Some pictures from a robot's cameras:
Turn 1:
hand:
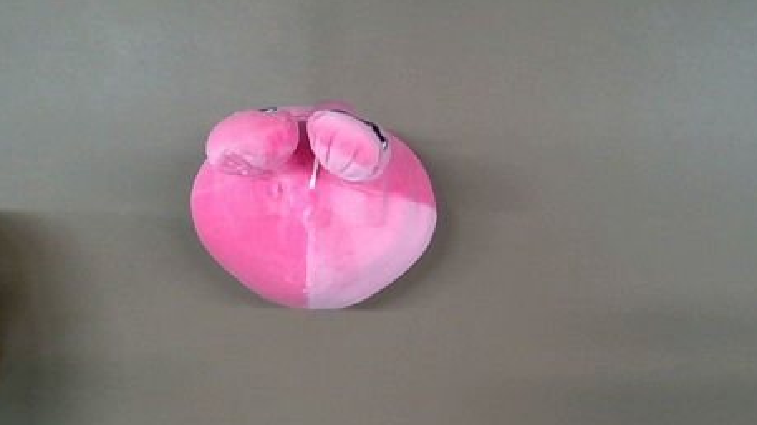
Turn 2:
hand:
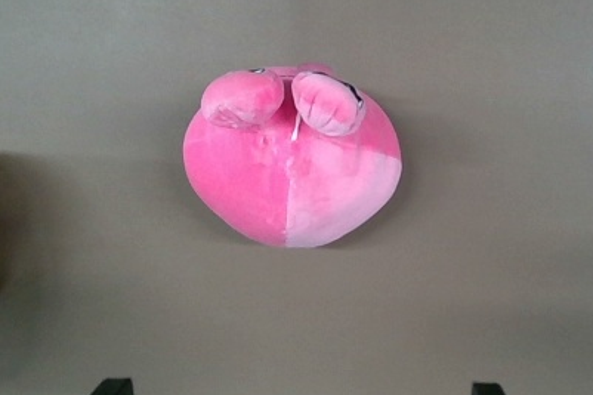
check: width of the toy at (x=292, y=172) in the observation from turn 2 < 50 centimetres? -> yes
